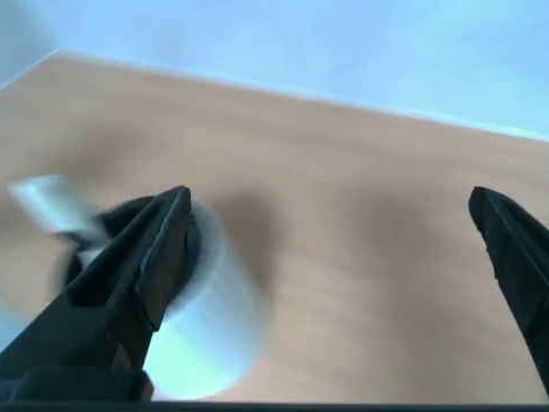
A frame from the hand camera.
Tell me: the spot at (370, 70) or the spot at (265, 295), which is nearer the camera?
the spot at (265, 295)

How far away does the spot at (424, 378) sit from the point where this was shot?
15.7 in

Now determine: the spot at (126, 68) or the spot at (238, 364), which is farther from the camera?
the spot at (126, 68)

Find the distance between the spot at (285, 63) and the camera.
27.0 in

Let me know the depth of the spot at (356, 66).
24.5 in

